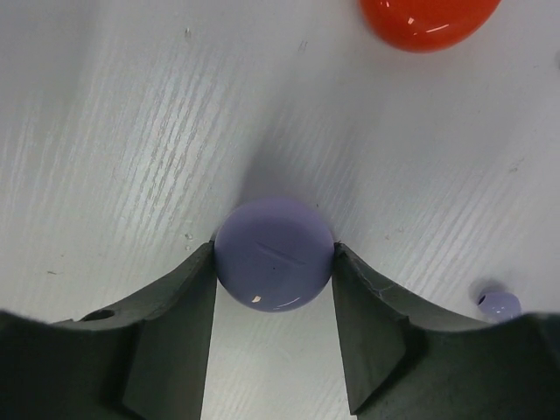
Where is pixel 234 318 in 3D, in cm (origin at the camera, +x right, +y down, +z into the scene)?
(-2.1, 5.1, 16.2)

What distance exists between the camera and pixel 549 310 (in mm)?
160

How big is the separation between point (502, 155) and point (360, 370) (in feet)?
0.343

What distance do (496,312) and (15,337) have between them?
17.2 cm

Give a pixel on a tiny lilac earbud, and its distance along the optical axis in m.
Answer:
(500, 305), 0.150 m

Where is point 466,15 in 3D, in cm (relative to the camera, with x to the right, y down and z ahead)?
(6.0, -6.2, 10.8)

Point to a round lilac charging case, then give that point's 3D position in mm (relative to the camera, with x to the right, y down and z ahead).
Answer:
[273,245], at (-2, 13, 130)

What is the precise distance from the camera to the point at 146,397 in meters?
0.070

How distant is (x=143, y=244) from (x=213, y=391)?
8.6 centimetres

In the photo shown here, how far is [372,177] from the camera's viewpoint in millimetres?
142

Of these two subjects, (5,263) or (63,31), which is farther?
(5,263)

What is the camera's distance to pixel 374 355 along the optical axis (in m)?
0.085

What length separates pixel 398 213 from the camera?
146mm

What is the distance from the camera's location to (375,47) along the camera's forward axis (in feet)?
0.416

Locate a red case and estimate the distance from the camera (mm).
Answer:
(429,22), 108 mm

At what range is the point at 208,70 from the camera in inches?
5.10

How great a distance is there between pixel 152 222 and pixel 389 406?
11.4 centimetres

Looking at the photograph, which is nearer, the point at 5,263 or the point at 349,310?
the point at 349,310

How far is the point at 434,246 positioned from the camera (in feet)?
0.495

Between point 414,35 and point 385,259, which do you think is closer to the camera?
point 414,35
